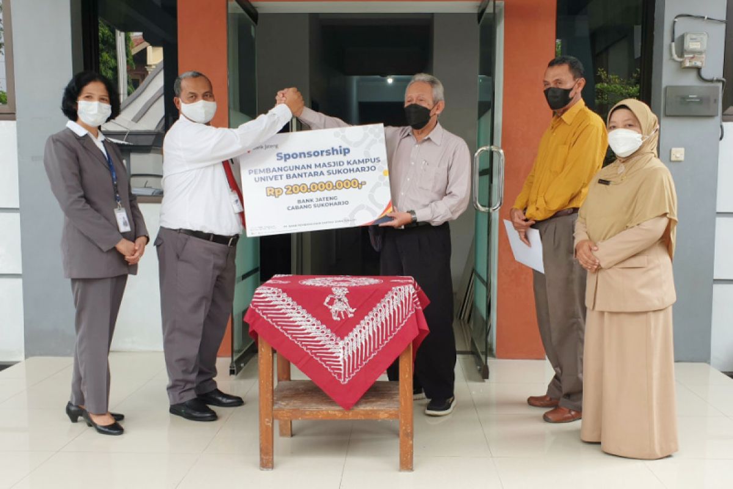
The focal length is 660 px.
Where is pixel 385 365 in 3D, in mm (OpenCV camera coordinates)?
(75, 485, 2650)

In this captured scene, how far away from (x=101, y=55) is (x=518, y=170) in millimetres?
2998

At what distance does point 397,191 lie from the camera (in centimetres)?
337

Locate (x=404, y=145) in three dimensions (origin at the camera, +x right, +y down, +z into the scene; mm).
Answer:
(196, -511, 3408)

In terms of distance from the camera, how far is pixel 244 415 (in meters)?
3.38

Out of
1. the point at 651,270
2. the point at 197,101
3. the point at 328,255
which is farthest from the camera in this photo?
the point at 328,255

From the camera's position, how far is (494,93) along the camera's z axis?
156 inches

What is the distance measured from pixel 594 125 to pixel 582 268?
0.69 meters

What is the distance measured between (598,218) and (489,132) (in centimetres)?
120

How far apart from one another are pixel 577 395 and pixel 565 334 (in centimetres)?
31

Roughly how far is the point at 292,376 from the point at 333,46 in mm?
5666

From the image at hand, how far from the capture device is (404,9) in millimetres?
4441

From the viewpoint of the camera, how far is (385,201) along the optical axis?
319cm

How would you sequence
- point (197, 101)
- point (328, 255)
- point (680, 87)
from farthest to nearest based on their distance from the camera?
1. point (328, 255)
2. point (680, 87)
3. point (197, 101)

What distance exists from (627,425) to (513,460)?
1.65ft

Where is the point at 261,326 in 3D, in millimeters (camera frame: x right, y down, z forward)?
(-423, 330, 2658)

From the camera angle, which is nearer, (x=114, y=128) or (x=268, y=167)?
(x=268, y=167)

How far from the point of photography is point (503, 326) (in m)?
4.50

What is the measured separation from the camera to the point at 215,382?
366 cm

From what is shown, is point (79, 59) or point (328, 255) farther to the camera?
point (328, 255)

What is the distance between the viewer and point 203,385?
3512 mm

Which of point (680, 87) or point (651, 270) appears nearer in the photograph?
point (651, 270)

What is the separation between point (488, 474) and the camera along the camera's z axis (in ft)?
8.83
